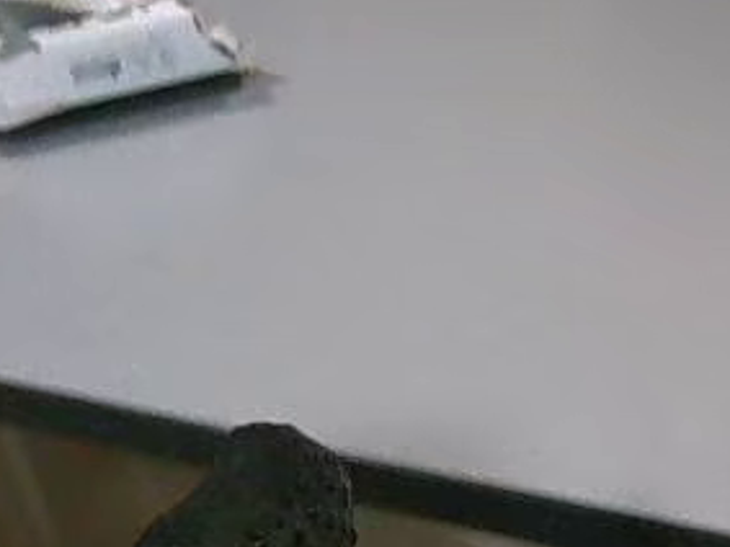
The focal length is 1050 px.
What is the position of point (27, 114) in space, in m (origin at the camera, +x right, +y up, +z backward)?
(-0.119, 0.056, -0.412)

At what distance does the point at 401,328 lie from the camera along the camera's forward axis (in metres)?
0.289

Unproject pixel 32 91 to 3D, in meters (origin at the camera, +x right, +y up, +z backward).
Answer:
(-0.117, 0.064, -0.413)

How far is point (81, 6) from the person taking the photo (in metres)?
0.453

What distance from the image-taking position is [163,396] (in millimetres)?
273

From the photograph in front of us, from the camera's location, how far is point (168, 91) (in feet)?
1.450

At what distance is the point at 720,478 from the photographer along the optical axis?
0.227m

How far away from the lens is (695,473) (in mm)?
229

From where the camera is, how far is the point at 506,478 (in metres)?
0.235

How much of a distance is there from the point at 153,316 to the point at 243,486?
8.75 inches

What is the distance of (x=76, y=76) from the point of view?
1.370 ft

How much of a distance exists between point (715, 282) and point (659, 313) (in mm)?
25

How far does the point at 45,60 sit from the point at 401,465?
0.241m

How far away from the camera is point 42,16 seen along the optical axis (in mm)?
459

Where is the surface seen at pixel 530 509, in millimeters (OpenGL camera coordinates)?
(38, -54, -232)
